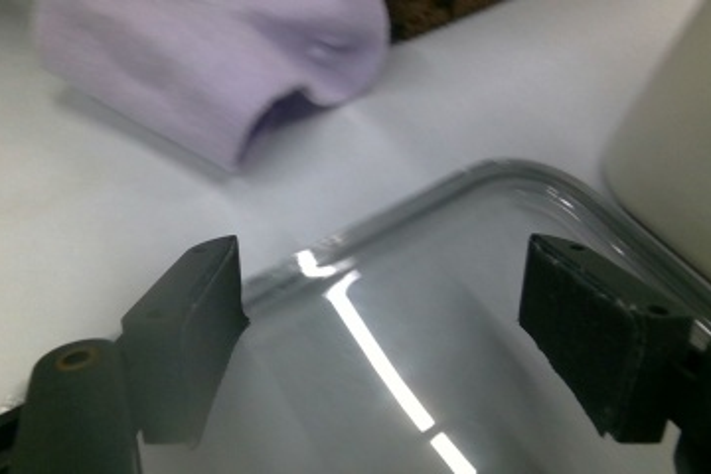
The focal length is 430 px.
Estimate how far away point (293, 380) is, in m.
0.109
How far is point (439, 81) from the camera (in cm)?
16.6
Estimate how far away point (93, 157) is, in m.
0.147
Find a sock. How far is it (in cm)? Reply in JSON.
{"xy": [224, 60], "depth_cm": 13.2}
